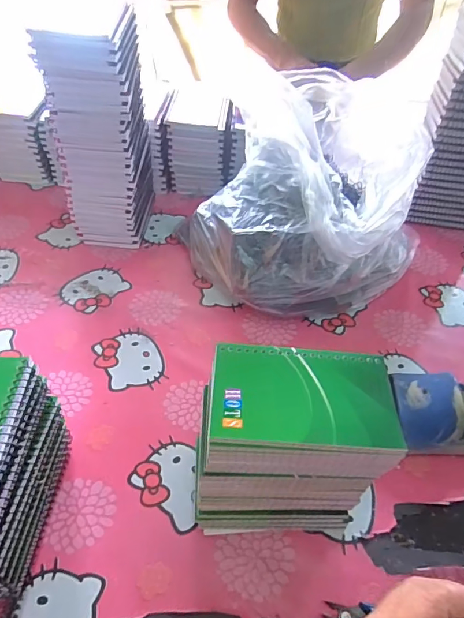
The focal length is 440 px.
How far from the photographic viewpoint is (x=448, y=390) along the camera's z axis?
42.9cm

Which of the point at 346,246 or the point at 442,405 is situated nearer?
the point at 442,405

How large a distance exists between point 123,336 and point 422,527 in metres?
0.372

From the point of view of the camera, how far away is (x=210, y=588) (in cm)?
35.2

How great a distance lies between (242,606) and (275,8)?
4.311 feet

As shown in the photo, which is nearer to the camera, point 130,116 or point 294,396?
point 294,396

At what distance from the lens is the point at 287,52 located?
1.059 meters

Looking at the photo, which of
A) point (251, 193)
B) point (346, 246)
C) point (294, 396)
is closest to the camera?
point (294, 396)

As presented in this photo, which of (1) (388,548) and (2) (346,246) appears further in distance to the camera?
(2) (346,246)

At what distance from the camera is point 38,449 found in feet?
1.140

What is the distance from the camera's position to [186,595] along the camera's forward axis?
0.348 meters

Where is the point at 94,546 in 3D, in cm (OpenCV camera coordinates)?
(-11.8, 20.4, 37.1)

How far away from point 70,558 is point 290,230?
387 millimetres

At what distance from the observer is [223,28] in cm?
145.9

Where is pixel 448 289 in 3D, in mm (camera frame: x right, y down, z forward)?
(311, -28, 627)

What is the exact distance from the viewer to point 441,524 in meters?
0.399

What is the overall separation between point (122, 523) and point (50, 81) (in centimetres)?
44.7

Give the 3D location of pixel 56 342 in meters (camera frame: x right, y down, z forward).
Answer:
(-0.209, 0.040, 0.517)

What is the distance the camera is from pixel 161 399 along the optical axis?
475mm

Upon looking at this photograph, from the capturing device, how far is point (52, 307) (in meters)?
0.557

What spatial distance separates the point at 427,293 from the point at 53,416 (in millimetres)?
503

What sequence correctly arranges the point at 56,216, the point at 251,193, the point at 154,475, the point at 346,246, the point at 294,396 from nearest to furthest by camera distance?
the point at 294,396 → the point at 154,475 → the point at 346,246 → the point at 251,193 → the point at 56,216

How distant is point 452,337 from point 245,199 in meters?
0.319
